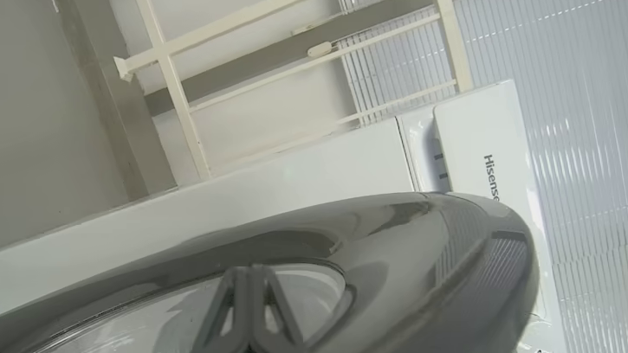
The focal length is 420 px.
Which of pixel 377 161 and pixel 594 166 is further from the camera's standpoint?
pixel 594 166

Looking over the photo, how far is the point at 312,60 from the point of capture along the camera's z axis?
1.162m

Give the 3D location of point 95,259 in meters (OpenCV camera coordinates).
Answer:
(-0.259, 0.097, 0.466)

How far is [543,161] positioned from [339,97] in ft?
1.910

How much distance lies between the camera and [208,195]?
0.461 metres

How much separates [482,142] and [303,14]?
2.789 feet

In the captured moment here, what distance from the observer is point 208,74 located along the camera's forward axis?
3.965 feet

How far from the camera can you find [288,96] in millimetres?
1220

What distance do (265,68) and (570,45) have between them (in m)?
0.794

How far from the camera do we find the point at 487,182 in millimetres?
478

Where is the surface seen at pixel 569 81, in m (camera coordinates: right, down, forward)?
(0.666, -0.243, 1.253)

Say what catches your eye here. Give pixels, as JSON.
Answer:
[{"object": "washing machine door", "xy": [437, 270]}]

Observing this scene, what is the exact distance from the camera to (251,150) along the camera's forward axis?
1.224 metres

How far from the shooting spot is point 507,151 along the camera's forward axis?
0.480 m

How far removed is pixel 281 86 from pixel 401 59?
32.1 centimetres

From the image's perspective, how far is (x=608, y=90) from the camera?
4.141ft
